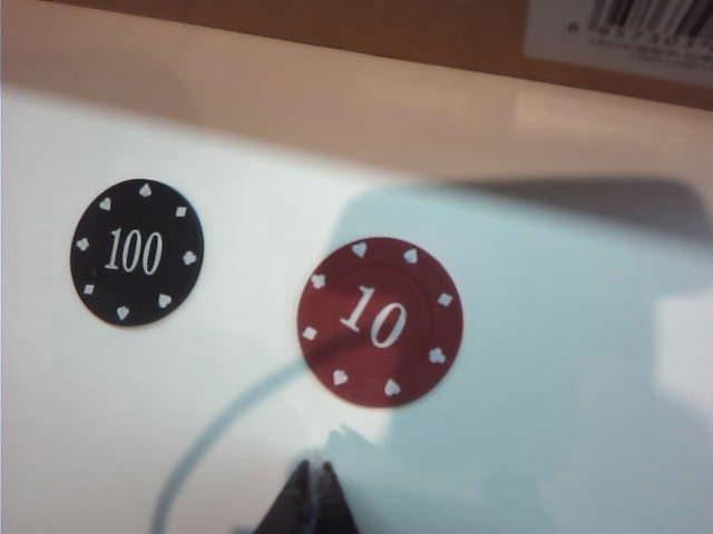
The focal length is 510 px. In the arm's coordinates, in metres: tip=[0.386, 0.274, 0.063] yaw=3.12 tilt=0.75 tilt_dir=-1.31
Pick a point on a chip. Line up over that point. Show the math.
Chip: at (380, 320)
Spot straight below the gripper: (346, 443)
Offset right in the picture ≈ 0.007 m
Offset up in the picture ≈ 0.028 m
Picture right, in the arm's axes = (cos(yaw), sin(yaw)) = (cos(3.12), sin(3.12)) = (-1.000, 0.022)
Picture up, in the arm's axes = (-sin(yaw), cos(yaw)) = (-0.022, -1.000)
Move = offset right · picture right + offset up · picture up = 0.007 · (-1.000, 0.022) + 0.028 · (-0.022, -1.000) = (-0.008, -0.028) m
Goal = tip + move = (0.386, 0.274) + (-0.008, -0.028) = (0.378, 0.246) m
Length of the move = √((-0.008)² + (-0.028)²) = 0.029 m
Lined up already (within 0.02 m)? 0.029 ≥ 0.02, so no
